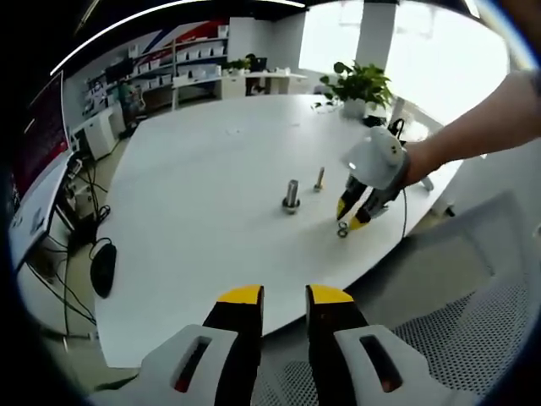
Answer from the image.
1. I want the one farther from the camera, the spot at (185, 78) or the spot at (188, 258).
spot at (185, 78)
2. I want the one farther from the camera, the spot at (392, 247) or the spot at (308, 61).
spot at (308, 61)
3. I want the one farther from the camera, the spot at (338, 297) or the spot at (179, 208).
spot at (179, 208)
